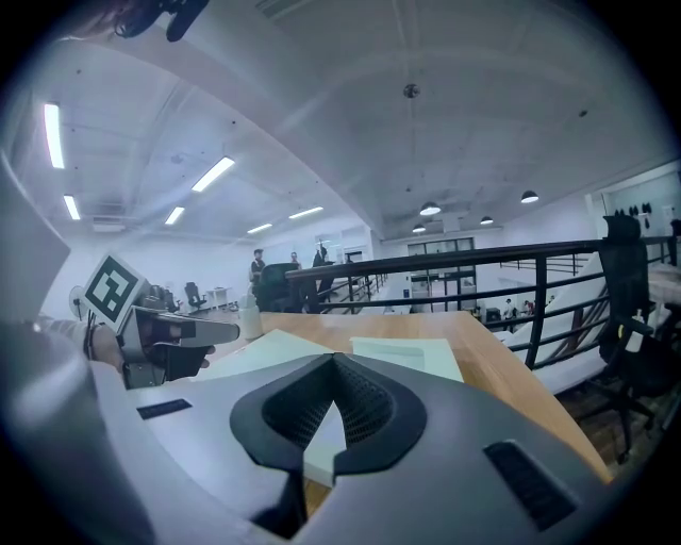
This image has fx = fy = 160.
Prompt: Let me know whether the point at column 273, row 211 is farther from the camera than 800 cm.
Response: no

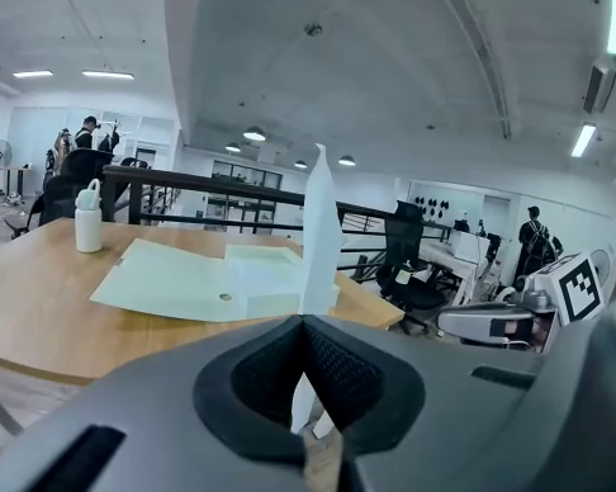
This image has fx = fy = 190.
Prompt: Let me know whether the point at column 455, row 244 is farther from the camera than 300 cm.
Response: no

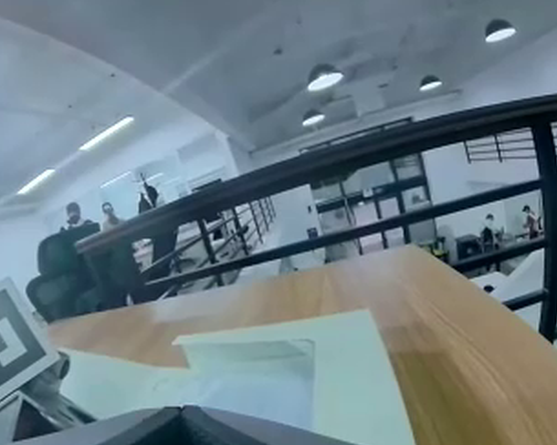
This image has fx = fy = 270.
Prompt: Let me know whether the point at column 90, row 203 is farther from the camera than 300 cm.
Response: yes

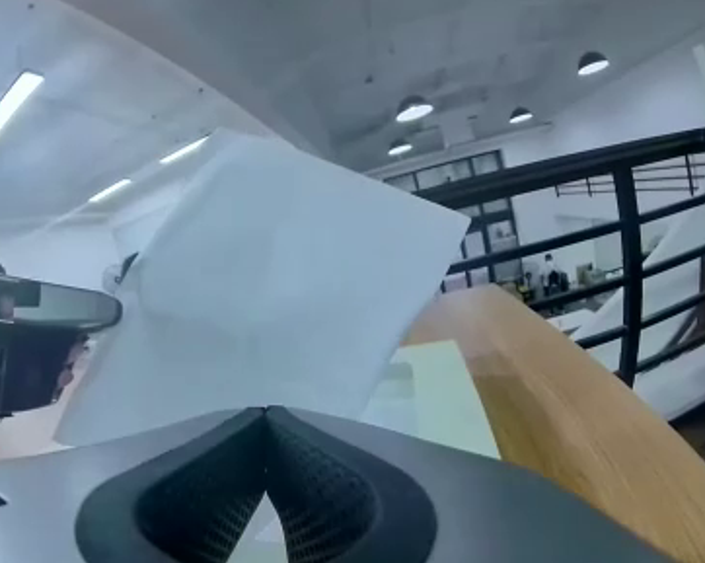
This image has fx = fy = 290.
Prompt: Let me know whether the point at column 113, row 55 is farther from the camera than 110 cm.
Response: yes

